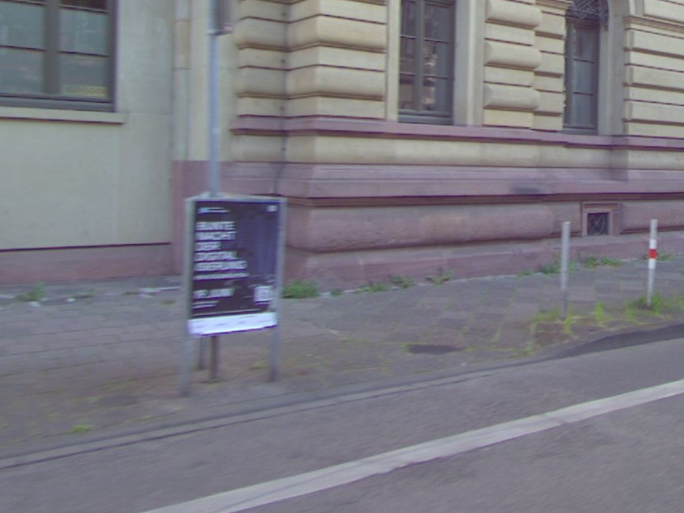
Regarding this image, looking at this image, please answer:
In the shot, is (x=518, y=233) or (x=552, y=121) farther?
(x=552, y=121)

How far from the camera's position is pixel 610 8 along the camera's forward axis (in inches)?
472

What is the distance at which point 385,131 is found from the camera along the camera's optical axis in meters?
9.49

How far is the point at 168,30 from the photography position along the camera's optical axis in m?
9.77

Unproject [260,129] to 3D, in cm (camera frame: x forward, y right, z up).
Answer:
(957, -89, 139)

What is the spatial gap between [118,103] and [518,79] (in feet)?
15.7

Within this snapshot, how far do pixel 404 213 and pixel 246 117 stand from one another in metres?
2.04

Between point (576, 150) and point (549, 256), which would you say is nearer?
point (549, 256)

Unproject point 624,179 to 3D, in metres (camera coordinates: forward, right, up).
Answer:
(11.79, 4.22, 1.08)

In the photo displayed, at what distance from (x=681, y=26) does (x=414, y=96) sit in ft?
17.3

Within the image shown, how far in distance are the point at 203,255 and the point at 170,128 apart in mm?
4663

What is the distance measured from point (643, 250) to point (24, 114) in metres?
8.36

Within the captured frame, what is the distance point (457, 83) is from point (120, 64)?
394 centimetres

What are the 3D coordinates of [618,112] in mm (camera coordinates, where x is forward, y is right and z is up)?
(12202, 4284, 2146)

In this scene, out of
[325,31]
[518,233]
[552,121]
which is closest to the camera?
[325,31]

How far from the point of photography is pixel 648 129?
39.9ft

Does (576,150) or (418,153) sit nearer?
(418,153)

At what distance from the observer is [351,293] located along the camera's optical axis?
29.1 ft

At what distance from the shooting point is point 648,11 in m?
11.9

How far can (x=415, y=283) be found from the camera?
372 inches

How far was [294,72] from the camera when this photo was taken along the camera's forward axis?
31.2 feet

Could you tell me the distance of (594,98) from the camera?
12400 mm

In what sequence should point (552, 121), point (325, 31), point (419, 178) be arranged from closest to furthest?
point (325, 31) → point (419, 178) → point (552, 121)
